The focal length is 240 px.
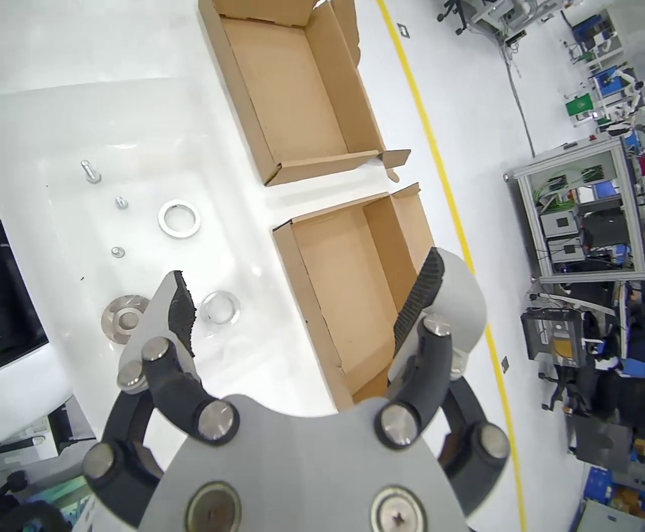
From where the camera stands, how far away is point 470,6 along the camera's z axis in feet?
7.530

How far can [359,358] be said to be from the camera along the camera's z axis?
0.434 meters

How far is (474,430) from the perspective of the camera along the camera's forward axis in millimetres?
66

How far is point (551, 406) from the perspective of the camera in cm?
245.1

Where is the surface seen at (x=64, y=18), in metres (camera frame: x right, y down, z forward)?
(-0.317, -0.316, 0.273)

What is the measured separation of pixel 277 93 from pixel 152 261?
342 millimetres

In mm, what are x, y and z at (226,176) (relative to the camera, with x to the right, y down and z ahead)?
(-123, -121, 357)

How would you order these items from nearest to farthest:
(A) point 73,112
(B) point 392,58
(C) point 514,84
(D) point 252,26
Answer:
1. (A) point 73,112
2. (D) point 252,26
3. (B) point 392,58
4. (C) point 514,84

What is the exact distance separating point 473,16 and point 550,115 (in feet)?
7.818

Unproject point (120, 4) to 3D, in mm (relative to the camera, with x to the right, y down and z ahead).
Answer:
(-264, -362, 306)

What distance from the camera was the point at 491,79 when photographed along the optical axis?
2.569 meters

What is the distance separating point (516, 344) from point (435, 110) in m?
2.297

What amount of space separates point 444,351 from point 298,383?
0.349 meters

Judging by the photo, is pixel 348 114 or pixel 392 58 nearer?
pixel 348 114

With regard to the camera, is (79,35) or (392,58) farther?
(392,58)

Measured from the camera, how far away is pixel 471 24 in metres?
2.448

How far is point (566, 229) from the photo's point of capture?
2193 millimetres

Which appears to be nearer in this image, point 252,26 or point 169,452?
point 169,452

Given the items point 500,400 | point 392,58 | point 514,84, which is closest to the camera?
point 392,58

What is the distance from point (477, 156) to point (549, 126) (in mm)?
2714

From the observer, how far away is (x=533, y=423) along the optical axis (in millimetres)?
2322

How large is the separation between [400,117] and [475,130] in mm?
1129

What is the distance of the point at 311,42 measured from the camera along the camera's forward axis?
45.9 cm
